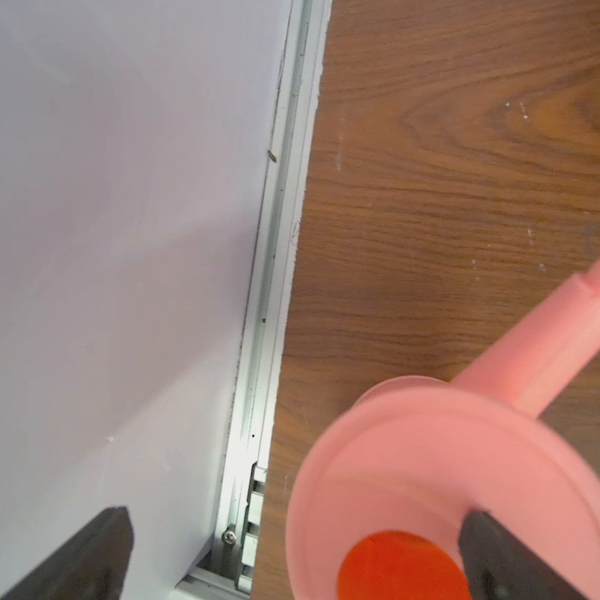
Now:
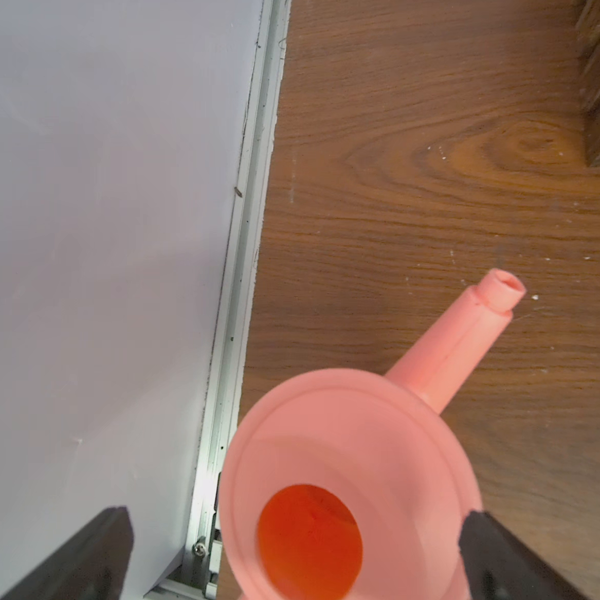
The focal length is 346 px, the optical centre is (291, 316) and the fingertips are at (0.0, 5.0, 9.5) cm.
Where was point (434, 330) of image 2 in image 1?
[526, 325]
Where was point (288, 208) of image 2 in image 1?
[335, 176]
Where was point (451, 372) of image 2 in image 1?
[552, 378]
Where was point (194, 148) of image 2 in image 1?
[227, 104]
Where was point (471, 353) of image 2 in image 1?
[578, 355]
